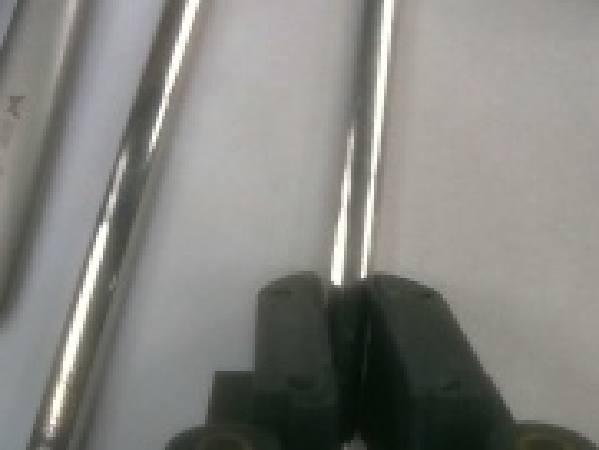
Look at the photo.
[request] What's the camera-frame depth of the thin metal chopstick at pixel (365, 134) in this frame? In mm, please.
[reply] Estimated at 113 millimeters.
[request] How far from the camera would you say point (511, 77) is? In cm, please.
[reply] 11.3 centimeters, roughly.
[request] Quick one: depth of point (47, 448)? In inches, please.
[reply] The camera is 4.3 inches from point (47, 448).
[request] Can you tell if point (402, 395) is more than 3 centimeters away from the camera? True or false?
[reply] true
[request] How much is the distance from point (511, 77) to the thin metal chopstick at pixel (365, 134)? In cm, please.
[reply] My estimate is 2.4 centimeters.
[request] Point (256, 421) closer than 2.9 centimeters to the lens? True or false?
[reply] false
